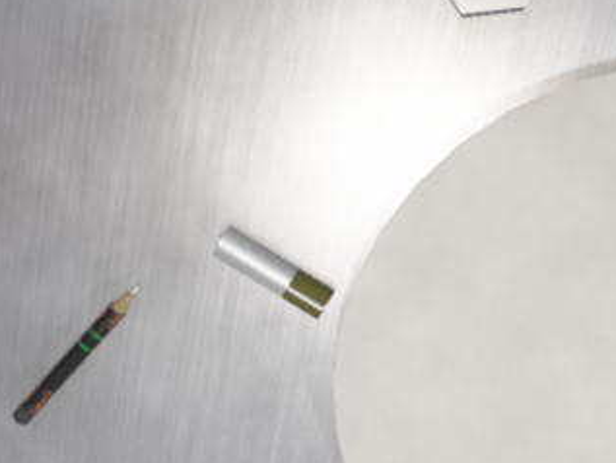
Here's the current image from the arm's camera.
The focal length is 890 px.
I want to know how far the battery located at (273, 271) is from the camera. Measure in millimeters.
352 mm
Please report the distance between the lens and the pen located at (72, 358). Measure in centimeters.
37.9 cm
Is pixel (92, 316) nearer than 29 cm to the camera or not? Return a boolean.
False
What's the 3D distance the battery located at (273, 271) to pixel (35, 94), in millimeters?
123 mm
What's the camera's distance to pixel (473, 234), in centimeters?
33.9 cm
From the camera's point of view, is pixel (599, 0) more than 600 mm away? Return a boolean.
False
